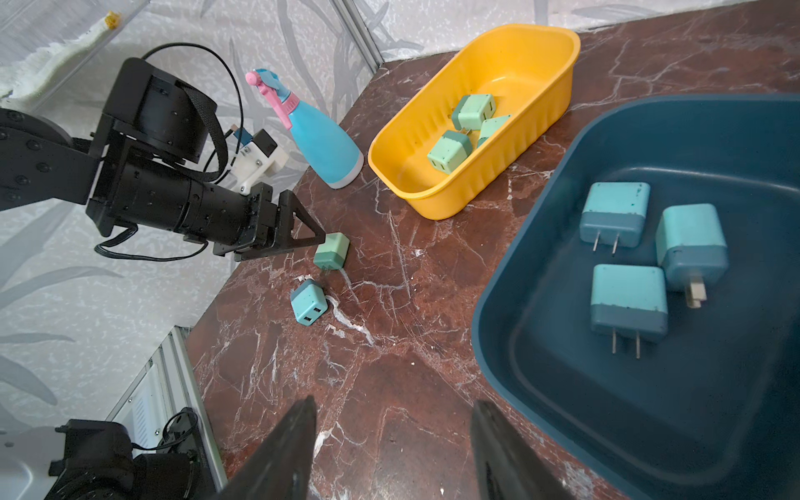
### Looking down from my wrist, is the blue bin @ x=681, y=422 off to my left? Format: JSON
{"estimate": false}

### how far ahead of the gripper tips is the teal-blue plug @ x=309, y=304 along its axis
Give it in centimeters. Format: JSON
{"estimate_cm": 23.9}

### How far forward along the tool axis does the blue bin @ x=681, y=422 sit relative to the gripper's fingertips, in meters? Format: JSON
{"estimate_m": 0.053}

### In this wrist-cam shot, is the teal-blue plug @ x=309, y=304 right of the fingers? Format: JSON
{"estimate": false}

